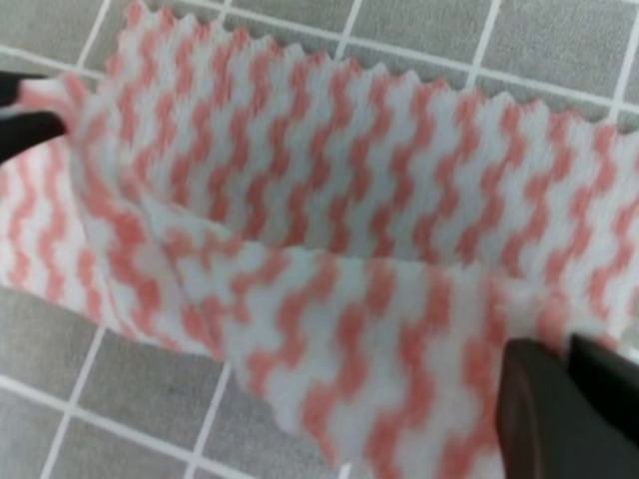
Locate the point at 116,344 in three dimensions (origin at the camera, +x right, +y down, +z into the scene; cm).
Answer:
(-6.8, 3.1, 21.5)

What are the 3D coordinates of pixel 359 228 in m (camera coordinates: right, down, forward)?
(0.018, -0.010, 0.209)

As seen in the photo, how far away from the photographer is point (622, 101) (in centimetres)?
20.4

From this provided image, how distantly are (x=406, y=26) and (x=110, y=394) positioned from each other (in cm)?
16.8

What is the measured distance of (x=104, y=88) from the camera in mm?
234

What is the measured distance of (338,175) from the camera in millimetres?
214

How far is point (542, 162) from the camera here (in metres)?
0.204

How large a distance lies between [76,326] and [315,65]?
128 millimetres

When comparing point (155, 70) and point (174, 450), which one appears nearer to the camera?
point (174, 450)

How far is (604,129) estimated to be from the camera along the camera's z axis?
0.667ft

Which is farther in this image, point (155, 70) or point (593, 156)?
point (155, 70)

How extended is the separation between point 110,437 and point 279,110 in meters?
0.129

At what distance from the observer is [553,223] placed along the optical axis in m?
0.200

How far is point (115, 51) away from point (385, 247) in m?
0.130

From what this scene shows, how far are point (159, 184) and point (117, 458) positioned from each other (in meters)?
0.097

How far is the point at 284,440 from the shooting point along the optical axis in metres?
0.200

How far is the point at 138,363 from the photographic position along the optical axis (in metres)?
0.212

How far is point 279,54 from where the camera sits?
0.226 metres

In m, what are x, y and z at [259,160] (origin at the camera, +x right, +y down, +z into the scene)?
(-0.018, -0.035, 0.220)

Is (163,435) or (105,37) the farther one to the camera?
(105,37)

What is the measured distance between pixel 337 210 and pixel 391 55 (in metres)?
0.060
